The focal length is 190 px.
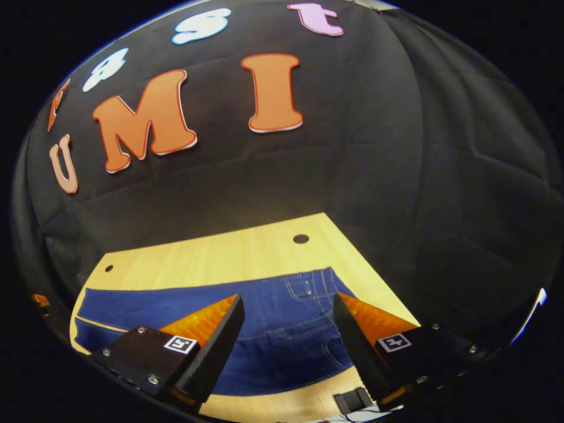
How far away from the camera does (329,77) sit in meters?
0.443

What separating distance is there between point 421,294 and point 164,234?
1.262 meters

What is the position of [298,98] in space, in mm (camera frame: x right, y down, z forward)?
(49, -395, 478)

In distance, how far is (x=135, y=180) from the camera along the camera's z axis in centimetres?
49.5

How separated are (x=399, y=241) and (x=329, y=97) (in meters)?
0.724

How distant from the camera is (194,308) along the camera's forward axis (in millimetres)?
389

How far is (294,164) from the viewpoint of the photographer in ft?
2.055

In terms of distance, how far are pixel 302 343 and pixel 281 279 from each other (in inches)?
8.45

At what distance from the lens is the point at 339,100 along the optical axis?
0.502 metres

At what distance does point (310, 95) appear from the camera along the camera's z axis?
1.568 ft

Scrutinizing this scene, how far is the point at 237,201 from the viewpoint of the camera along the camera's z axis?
664mm

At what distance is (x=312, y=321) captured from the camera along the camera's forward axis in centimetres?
32.6

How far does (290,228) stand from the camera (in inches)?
29.05

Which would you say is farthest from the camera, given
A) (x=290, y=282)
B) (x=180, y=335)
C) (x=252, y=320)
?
(x=290, y=282)

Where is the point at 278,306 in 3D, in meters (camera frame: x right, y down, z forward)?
(-0.008, 0.250, 0.384)

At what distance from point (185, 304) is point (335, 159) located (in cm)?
71.8

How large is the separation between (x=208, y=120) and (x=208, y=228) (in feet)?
1.501

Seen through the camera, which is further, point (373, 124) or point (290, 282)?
point (373, 124)

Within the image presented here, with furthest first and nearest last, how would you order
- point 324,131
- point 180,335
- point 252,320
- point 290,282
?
point 324,131 → point 290,282 → point 252,320 → point 180,335

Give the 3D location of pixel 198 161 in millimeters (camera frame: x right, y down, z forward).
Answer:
(-264, -179, 533)

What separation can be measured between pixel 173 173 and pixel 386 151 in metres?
0.776

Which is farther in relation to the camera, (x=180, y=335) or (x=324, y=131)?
(x=324, y=131)

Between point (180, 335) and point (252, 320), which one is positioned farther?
point (252, 320)
